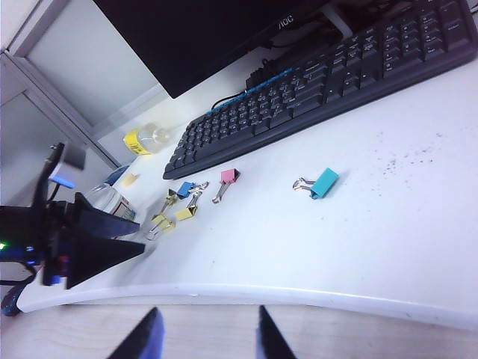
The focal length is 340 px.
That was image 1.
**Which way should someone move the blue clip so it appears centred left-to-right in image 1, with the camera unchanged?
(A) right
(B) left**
(B)

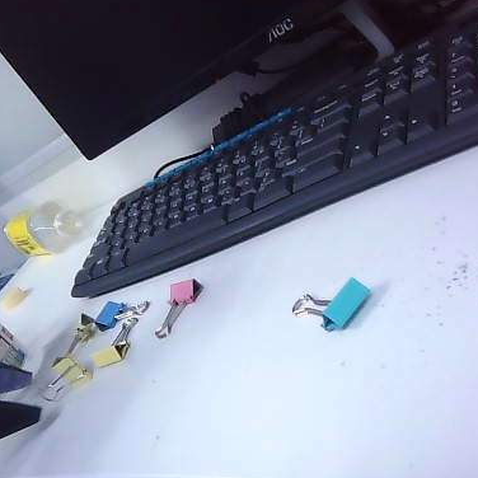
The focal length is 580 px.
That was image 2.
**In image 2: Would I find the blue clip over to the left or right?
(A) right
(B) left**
(A)

